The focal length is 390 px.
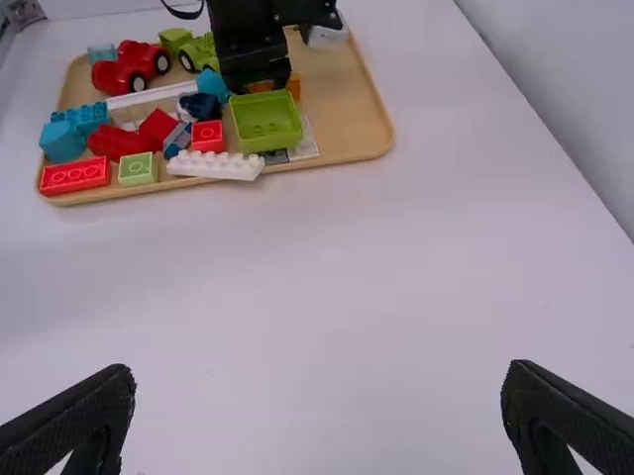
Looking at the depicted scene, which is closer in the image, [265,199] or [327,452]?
[327,452]

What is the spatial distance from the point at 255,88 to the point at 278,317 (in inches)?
9.66

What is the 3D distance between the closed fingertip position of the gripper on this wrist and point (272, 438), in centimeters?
20.9

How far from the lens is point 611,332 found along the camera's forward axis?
0.31m

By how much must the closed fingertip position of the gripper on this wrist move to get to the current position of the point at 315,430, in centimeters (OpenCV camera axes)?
(-0.3, 10.0, 18.1)

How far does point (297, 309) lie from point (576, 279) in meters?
0.24

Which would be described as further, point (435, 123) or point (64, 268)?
point (435, 123)

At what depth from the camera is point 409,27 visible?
564mm

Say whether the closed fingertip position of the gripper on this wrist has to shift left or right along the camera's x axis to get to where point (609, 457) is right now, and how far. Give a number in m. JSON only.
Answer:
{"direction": "right", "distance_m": 0.046}

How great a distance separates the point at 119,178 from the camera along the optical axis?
0.38 m

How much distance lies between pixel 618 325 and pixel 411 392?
18.2 cm

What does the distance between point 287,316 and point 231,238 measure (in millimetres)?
96

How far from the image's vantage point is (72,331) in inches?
12.59

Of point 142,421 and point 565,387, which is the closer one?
point 565,387

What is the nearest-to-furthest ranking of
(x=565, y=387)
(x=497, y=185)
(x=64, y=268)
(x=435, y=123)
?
(x=565, y=387)
(x=64, y=268)
(x=497, y=185)
(x=435, y=123)

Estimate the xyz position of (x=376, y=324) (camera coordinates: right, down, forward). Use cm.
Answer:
(4.8, 6.7, 31.8)

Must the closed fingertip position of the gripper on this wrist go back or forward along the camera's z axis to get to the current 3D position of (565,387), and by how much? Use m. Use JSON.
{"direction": "back", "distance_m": 0.020}

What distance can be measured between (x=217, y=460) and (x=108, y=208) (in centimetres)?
26.4

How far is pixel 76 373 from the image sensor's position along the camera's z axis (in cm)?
30.1

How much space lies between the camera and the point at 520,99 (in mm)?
471

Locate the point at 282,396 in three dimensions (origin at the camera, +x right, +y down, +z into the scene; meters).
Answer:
(-0.026, 0.115, 0.289)

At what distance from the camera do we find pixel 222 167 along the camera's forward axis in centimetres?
38.7

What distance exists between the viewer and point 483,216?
37.5 centimetres

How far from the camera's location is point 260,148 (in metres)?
0.39

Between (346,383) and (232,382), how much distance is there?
8.7 centimetres

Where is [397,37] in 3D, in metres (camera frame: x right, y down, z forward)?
(0.113, -0.293, 0.551)

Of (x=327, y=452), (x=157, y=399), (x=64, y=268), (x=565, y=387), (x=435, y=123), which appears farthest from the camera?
(x=435, y=123)
